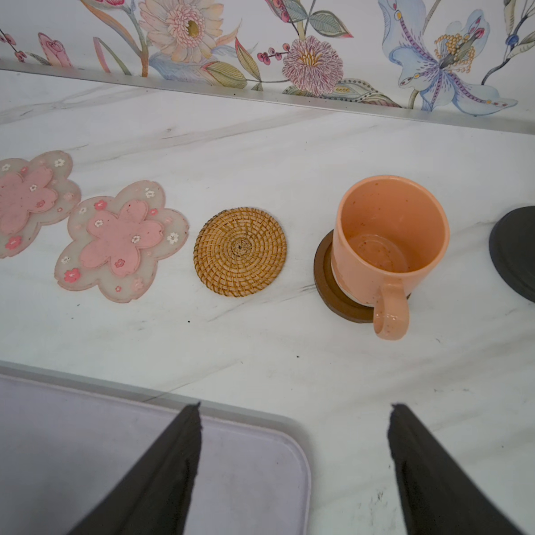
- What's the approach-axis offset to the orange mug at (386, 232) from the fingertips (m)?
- approximately 0.232 metres
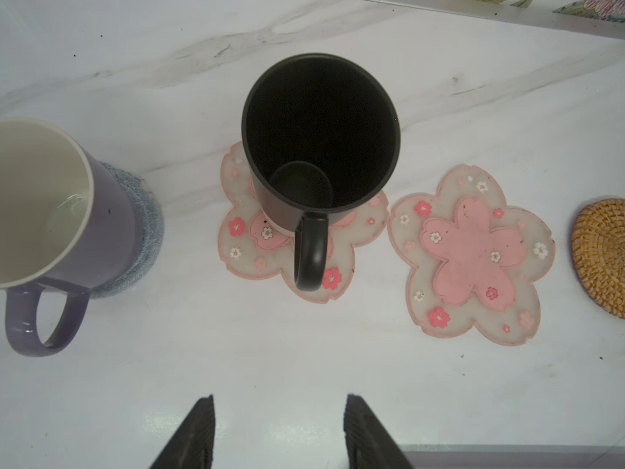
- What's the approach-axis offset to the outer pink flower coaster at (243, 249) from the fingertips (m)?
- approximately 0.158 metres
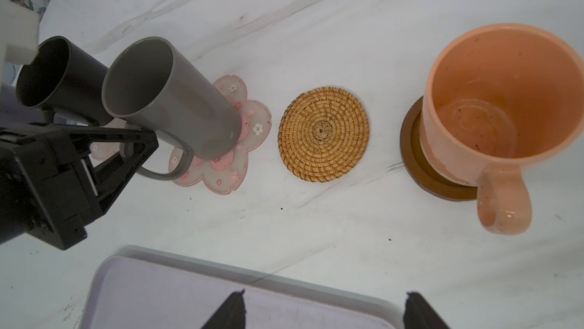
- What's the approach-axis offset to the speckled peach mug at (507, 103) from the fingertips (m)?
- approximately 0.158 metres
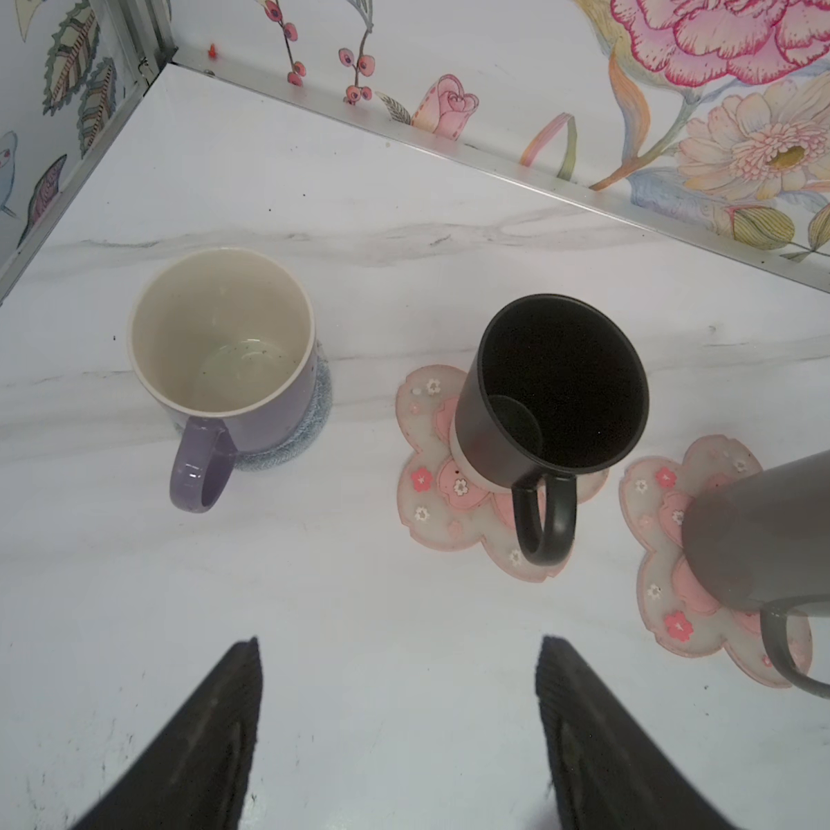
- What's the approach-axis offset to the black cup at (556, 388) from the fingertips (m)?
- approximately 0.197 metres
